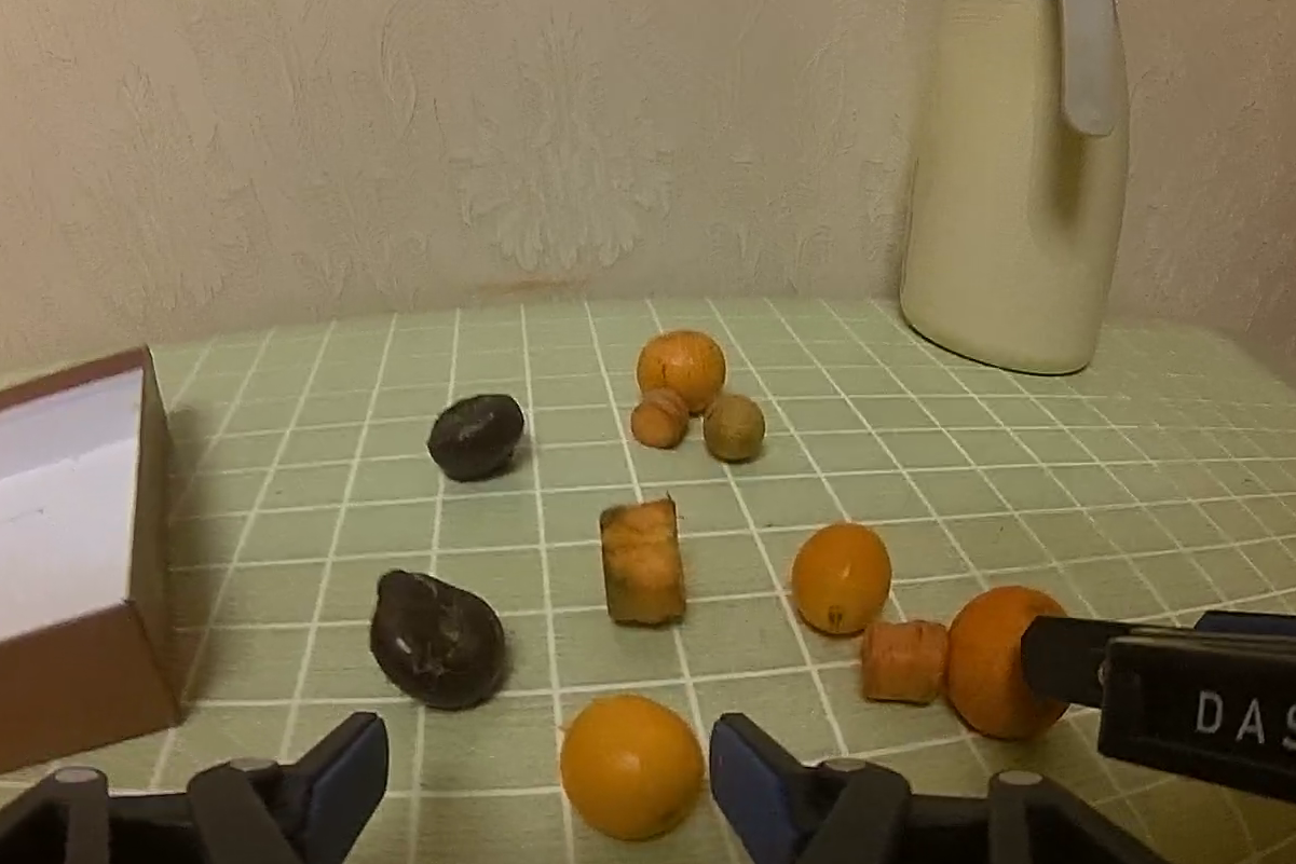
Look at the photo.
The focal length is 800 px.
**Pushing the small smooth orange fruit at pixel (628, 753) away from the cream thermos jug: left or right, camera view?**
left

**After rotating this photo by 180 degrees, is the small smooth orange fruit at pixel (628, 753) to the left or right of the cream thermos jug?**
right

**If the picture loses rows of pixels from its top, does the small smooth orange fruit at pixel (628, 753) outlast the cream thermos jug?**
yes

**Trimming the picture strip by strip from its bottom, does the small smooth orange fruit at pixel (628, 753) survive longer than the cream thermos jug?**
no

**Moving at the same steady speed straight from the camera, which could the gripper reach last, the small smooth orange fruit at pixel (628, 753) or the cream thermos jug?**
the cream thermos jug

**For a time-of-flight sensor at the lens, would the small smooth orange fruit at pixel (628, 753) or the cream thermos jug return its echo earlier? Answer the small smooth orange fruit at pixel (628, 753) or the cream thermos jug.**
the small smooth orange fruit

